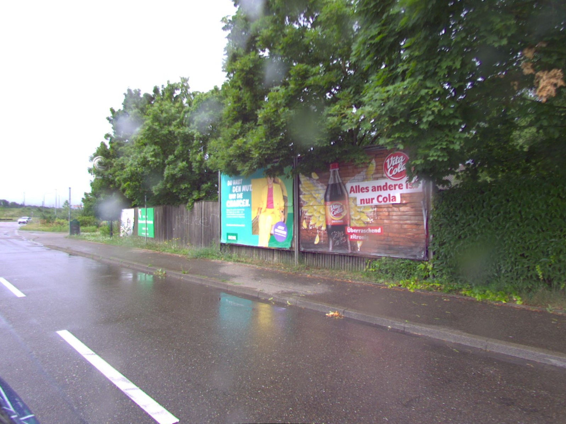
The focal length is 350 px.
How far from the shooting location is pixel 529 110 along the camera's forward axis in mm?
4302

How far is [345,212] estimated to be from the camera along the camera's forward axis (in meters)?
8.88

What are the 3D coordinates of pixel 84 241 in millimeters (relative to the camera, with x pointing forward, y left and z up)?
(21748, 12323, -1752)

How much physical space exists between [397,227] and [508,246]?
2.17 meters

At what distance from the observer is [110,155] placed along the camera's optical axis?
2300 cm

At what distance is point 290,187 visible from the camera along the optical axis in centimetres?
1013

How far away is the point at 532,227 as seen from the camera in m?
6.16

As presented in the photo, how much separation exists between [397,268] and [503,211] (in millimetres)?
2368

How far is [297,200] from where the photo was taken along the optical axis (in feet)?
32.3

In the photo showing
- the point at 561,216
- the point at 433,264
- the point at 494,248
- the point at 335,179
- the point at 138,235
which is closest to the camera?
the point at 561,216

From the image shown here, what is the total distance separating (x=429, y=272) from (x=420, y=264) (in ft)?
0.85

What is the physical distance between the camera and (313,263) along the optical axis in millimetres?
9590

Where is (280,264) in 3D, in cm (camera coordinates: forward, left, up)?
(1016, 8, -146)

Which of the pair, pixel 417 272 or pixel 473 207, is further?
pixel 417 272

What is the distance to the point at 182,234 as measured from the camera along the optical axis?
1507cm

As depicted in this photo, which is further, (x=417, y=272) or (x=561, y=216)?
(x=417, y=272)

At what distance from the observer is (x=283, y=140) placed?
27.5 ft

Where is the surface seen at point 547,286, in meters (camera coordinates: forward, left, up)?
(6.04, -4.47, -1.22)

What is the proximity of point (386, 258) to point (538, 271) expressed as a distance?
2838 mm

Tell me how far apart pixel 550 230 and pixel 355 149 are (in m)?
3.84

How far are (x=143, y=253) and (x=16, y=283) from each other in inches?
237

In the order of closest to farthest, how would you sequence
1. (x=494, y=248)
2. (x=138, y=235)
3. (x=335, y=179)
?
(x=494, y=248) → (x=335, y=179) → (x=138, y=235)

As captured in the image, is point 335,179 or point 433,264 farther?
point 335,179
